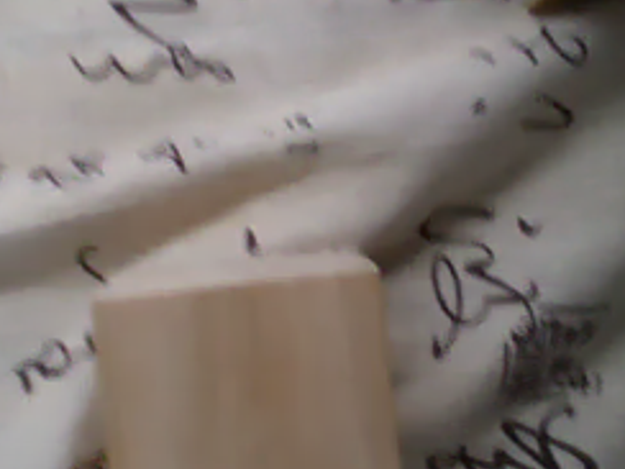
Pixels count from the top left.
The camera's distance to the spot at [308, 42] comes out to 31.0 cm.
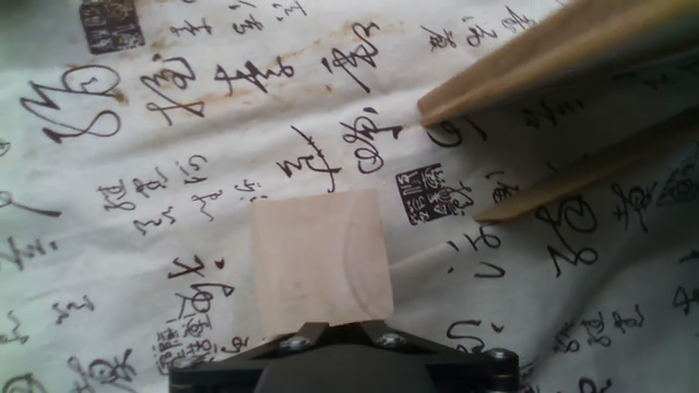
The camera's distance to the spot at [667, 361] comes out to 30.2 cm.
